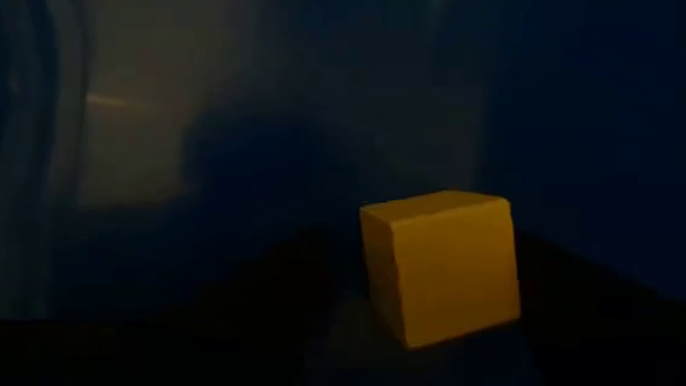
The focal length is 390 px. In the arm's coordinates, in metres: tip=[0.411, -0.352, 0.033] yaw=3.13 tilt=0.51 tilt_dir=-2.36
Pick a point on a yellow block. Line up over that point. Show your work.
Yellow block: pixel (440, 264)
Going straight down, the gripper lands at: (402, 235)
Offset right in the image ≈ -0.004 m
Offset up in the image ≈ -0.002 m
Image right, in the arm's axes = (cos(yaw), sin(yaw)) = (cos(3.13), sin(3.13)) = (-1.000, 0.012)
Image up, in the arm's axes = (-sin(yaw), cos(yaw)) = (-0.012, -1.000)
Move = offset right × image right + offset up × image up = -0.004 × (-1.000, 0.012) + (-0.002) × (-0.012, -1.000) = (0.004, 0.002) m
Goal = tip + move = (0.411, -0.352) + (0.004, 0.002) = (0.415, -0.350) m
Length of the move = √(0.004² + 0.002²) = 0.004 m
Lined up before the move (within 0.02 m)? 0.004 < 0.02, so yes
